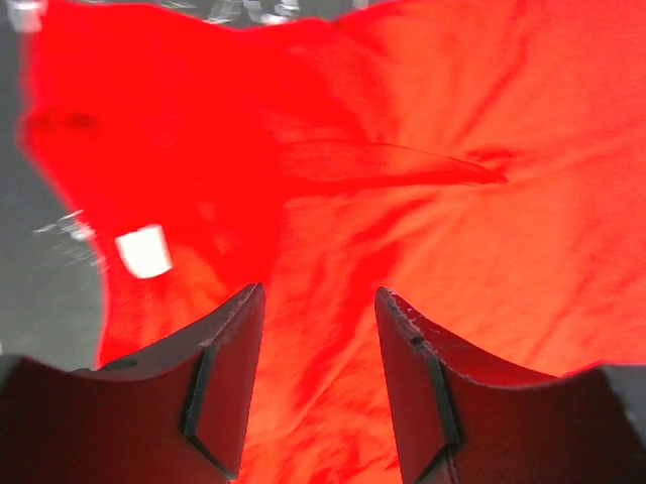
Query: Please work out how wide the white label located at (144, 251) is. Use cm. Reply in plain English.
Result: Width-wise, the white label located at (144, 251) comes in at 2.4cm.
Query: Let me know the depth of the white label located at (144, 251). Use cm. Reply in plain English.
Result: Measured from the camera, the white label located at (144, 251) is 22.0cm away.
